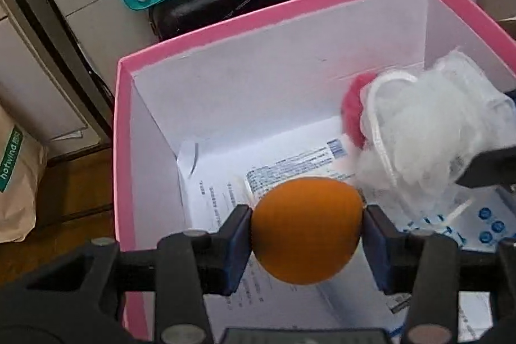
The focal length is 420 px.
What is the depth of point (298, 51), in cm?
26.4
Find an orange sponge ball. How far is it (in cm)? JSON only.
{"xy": [307, 222], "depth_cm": 13.5}
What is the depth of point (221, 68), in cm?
25.6
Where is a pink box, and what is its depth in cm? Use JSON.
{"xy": [272, 72], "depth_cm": 27.0}
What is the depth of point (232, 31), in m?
0.241
